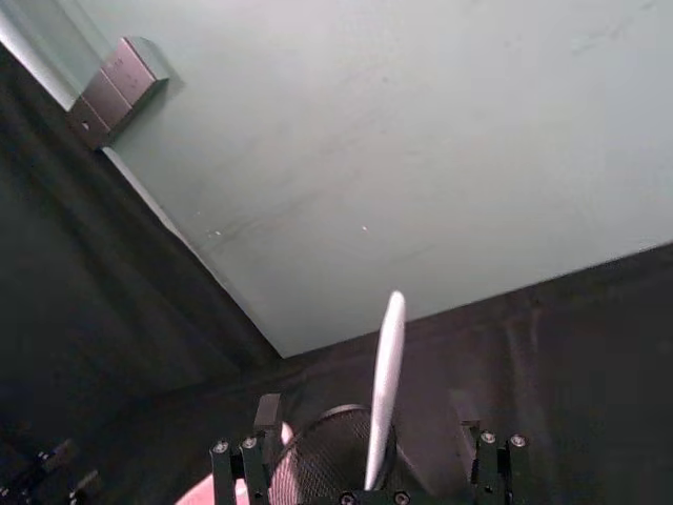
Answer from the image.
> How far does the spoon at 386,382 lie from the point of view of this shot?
Depth: 18.6 cm.
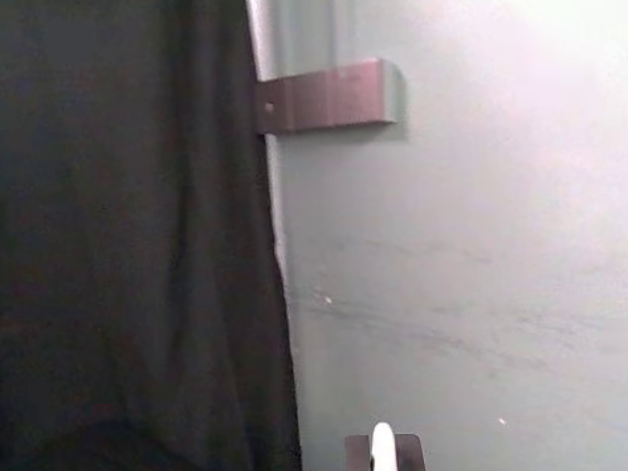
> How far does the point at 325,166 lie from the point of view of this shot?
Depth: 88.7 cm.
